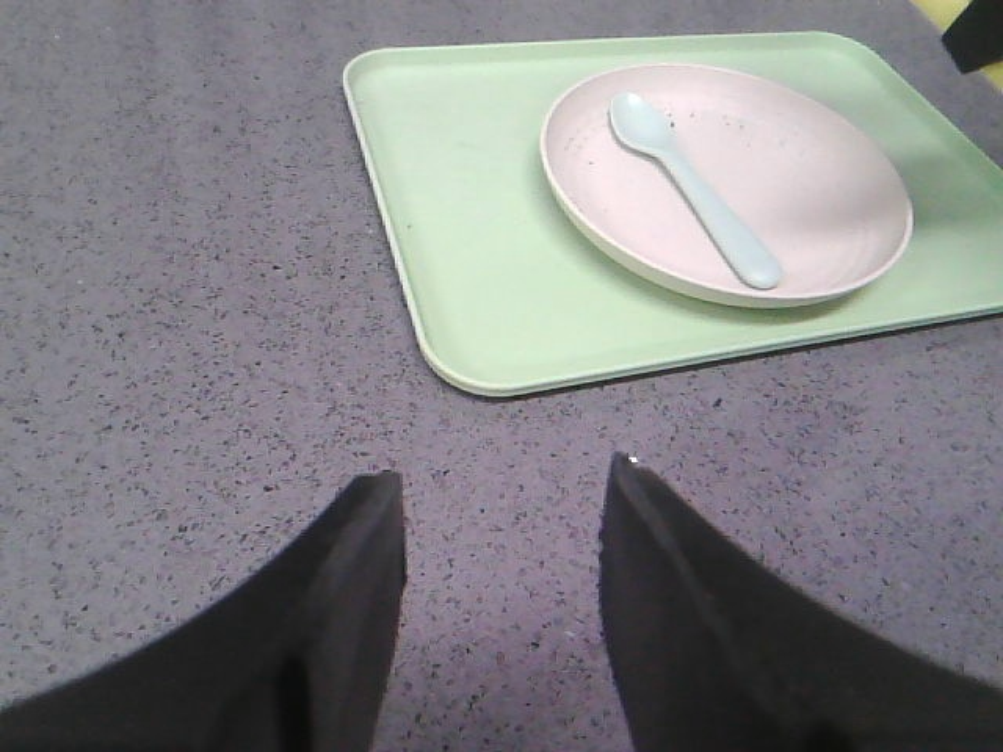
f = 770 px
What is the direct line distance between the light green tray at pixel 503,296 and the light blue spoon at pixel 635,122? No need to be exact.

16 cm

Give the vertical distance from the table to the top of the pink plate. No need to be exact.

3 cm

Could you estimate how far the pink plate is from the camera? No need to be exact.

44 cm

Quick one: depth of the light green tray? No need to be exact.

37 cm

